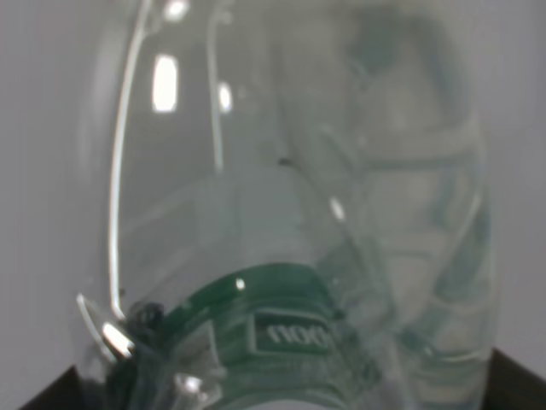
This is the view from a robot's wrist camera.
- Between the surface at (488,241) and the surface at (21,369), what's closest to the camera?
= surface at (21,369)
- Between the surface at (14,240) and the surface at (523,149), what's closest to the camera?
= surface at (14,240)
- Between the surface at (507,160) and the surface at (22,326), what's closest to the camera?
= surface at (22,326)
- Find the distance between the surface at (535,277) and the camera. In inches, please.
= 13.4
